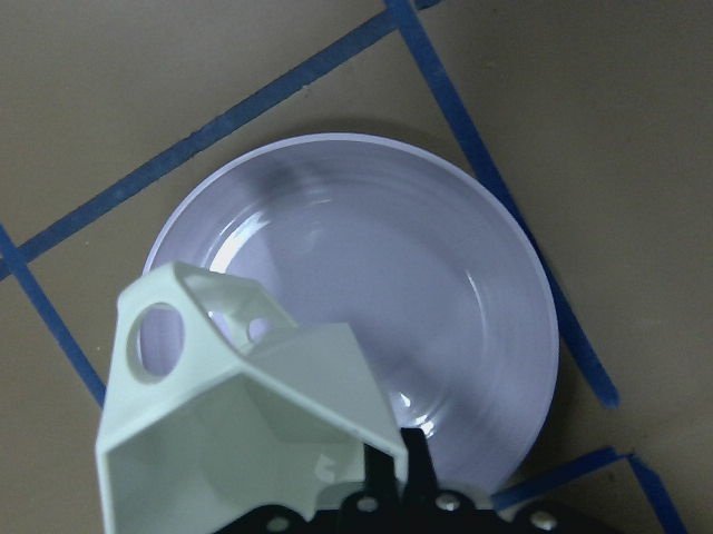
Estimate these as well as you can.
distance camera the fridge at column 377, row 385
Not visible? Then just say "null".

null

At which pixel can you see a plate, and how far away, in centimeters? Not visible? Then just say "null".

column 446, row 279, 24.9 centimetres

